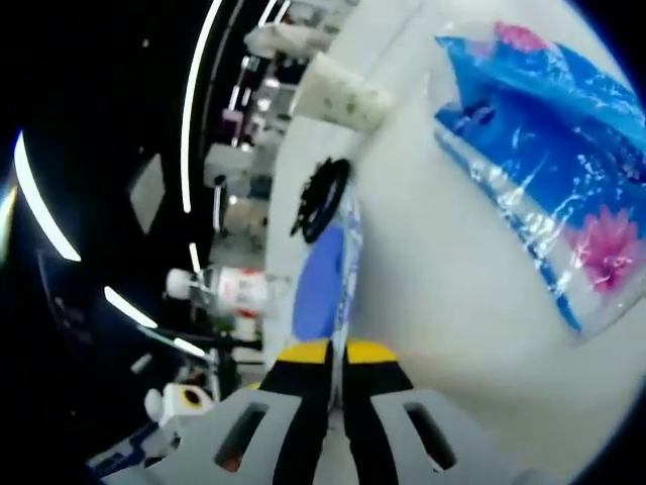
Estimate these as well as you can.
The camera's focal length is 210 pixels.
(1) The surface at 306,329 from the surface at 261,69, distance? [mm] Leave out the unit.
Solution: 3382
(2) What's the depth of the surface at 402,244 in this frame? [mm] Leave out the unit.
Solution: 136
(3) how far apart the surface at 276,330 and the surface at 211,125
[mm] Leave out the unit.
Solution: 5521
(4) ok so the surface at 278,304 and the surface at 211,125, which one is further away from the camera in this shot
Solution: surface at 211,125
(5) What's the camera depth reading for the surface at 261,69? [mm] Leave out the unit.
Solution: 2138
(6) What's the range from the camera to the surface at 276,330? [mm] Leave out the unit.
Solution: 407
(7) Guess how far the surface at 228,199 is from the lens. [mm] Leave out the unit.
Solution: 4547
